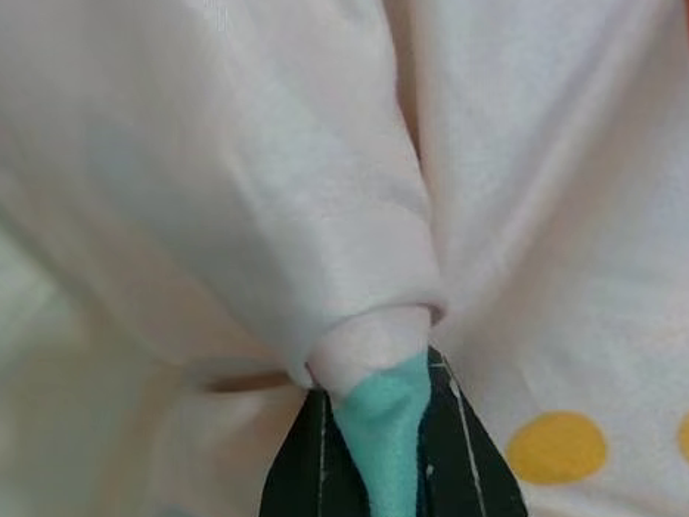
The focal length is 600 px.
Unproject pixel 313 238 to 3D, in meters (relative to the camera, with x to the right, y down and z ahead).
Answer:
(-0.004, -0.002, 0.076)

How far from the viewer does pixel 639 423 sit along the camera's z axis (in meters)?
0.099

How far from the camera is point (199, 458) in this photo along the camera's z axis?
0.105 meters

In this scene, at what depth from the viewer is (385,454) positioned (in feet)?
0.227

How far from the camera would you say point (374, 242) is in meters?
0.074

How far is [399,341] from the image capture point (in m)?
0.078

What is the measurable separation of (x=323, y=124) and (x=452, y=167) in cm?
2.9

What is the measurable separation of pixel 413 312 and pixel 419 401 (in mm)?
12

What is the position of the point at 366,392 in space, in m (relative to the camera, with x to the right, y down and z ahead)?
(0.003, 0.017, 0.078)

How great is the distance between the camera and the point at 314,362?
0.083 meters

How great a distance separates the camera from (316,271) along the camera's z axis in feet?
0.249

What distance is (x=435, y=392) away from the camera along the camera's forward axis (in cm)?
8.1

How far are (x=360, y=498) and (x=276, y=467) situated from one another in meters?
0.013

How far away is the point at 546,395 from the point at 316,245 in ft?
0.173

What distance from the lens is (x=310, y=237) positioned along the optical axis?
0.249 feet

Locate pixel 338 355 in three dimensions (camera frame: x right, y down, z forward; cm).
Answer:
(-0.1, 1.3, 8.0)

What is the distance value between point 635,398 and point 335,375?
5.3 centimetres
